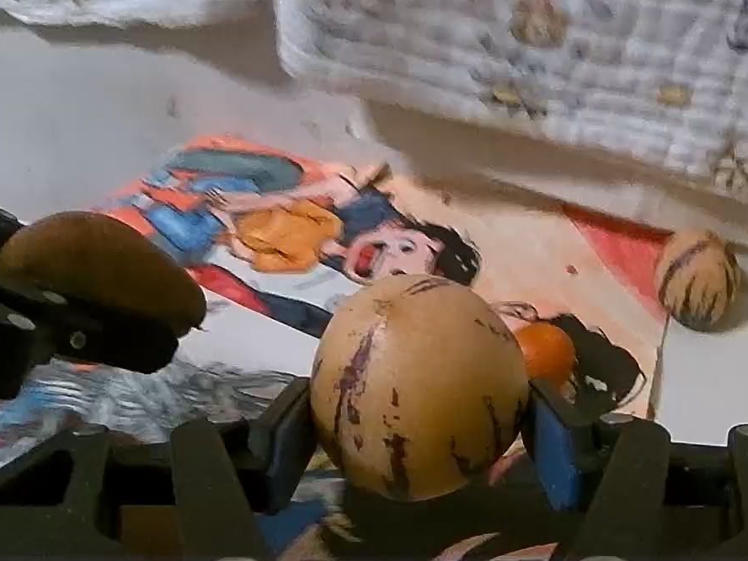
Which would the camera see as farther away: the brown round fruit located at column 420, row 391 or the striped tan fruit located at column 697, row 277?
The striped tan fruit.

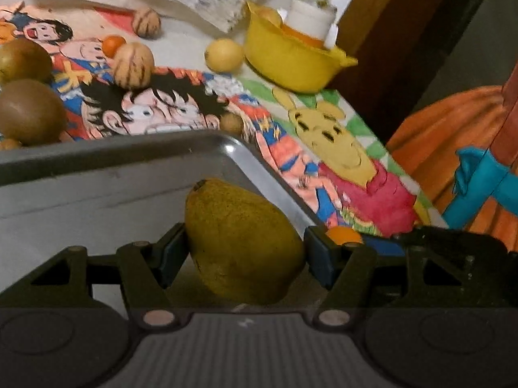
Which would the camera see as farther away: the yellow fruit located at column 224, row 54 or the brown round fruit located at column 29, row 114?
The yellow fruit.

